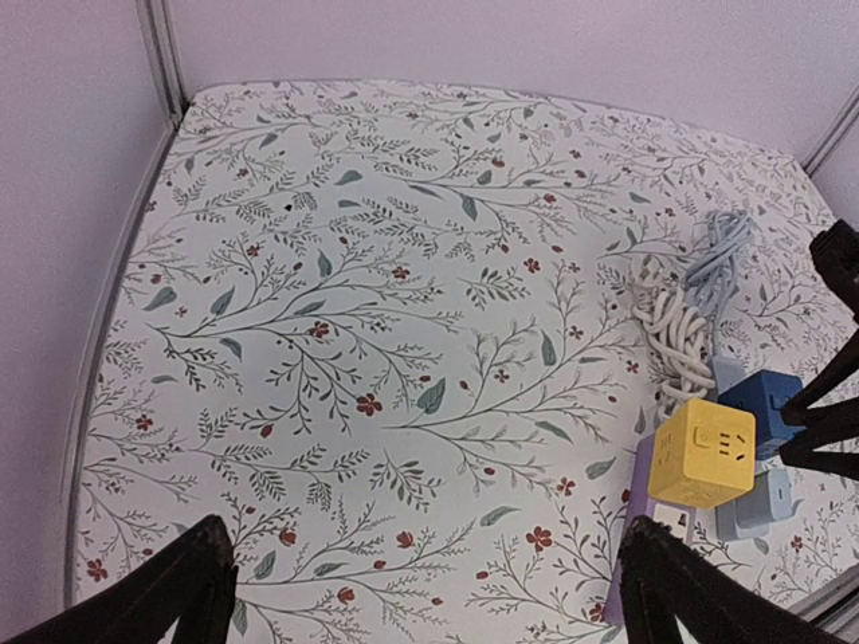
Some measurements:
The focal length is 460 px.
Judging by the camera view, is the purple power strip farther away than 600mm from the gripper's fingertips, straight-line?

no

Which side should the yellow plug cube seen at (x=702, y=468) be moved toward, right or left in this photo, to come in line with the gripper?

left

